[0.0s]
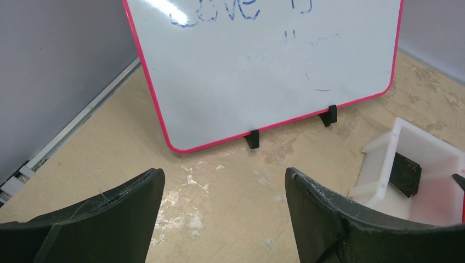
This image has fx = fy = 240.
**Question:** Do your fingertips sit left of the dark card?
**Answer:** yes

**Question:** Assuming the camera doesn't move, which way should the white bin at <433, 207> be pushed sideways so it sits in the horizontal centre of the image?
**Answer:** left

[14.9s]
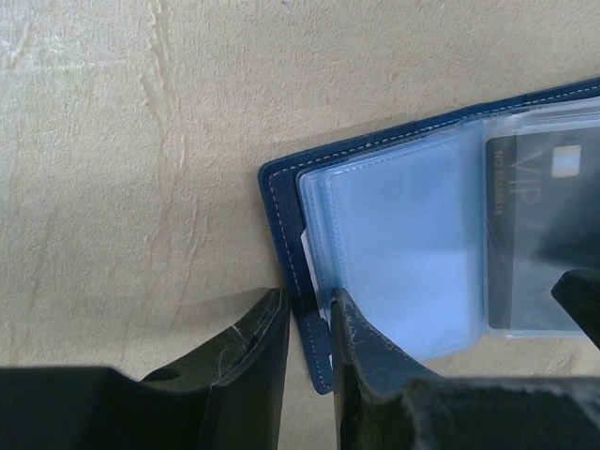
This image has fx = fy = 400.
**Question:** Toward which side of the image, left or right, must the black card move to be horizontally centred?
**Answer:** left

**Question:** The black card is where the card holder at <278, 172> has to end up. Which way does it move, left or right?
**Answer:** right

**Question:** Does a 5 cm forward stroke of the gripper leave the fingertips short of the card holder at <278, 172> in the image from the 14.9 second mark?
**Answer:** no

